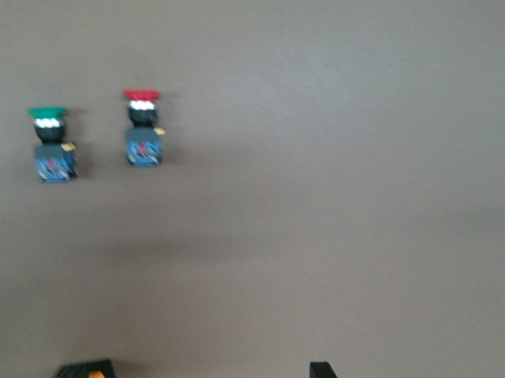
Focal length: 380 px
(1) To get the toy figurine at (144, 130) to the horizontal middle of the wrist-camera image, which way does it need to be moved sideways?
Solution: right
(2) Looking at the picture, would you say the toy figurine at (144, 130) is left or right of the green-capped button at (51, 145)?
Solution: right
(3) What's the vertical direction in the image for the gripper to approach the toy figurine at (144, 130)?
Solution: up
